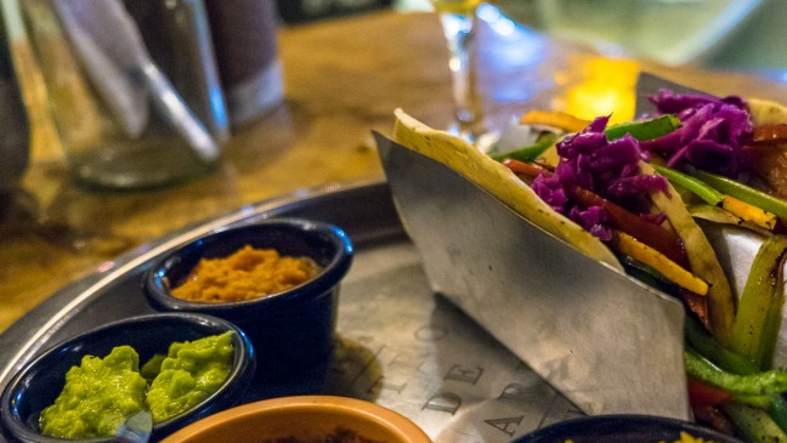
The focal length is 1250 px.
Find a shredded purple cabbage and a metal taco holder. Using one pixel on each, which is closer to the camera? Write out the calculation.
Shredded purple cabbage: pixel (596, 176), depth ≈ 42.6 cm
Metal taco holder: pixel (634, 317), depth ≈ 37.8 cm
Depths: 37.8 < 42.6
Closer: metal taco holder
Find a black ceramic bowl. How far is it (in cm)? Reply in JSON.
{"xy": [278, 313], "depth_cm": 43.0}
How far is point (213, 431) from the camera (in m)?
0.362
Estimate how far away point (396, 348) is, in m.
0.467
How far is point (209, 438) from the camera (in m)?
0.361
